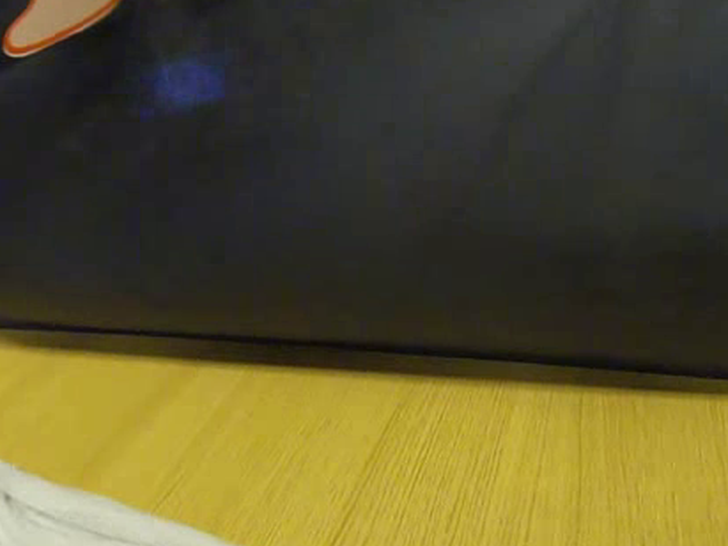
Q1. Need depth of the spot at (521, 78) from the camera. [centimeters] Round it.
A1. roughly 30cm

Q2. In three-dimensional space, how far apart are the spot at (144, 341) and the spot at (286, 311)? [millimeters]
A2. roughly 200mm

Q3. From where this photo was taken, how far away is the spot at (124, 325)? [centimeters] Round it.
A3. roughly 52cm

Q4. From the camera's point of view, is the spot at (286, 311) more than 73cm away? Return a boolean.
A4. false

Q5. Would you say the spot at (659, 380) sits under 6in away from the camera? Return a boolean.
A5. false

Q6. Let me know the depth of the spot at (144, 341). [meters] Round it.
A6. roughly 0.54m

